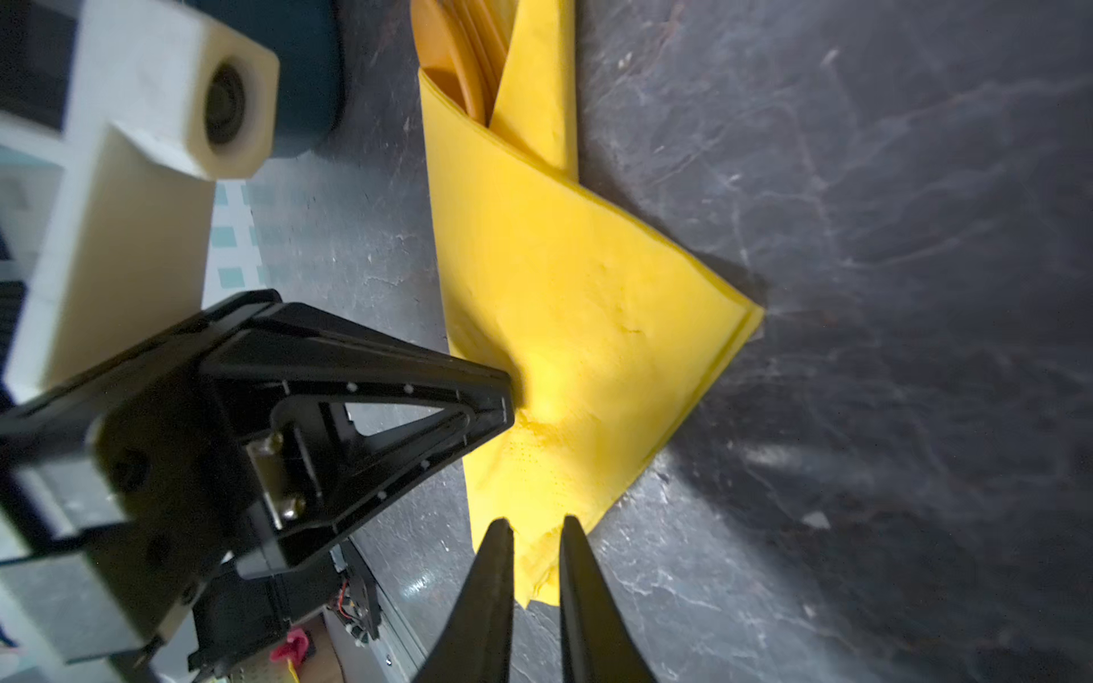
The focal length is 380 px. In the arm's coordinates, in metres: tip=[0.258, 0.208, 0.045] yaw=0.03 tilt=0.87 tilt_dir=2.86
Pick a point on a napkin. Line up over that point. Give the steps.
Napkin: at (579, 296)
Where the gripper would land: (608, 491)
Error right in the picture ≈ -0.009 m
Error up in the picture ≈ 0.054 m
Picture right, in the arm's axes = (cos(yaw), sin(yaw)) = (cos(0.03), sin(0.03)) = (1.000, 0.030)
Picture up, in the arm's axes = (-sin(yaw), cos(yaw)) = (-0.030, 1.000)
Move = error right * picture right + error up * picture up = -0.009 * (1.000, 0.030) + 0.054 * (-0.030, 1.000) = (-0.011, 0.054) m
Goal = tip + move = (0.258, 0.208) + (-0.011, 0.054) = (0.247, 0.262) m
Distance to move = sqrt((-0.011)^2 + 0.054^2) = 0.055 m
Already lined up (within 0.02 m)? 0.055 >= 0.02, so no
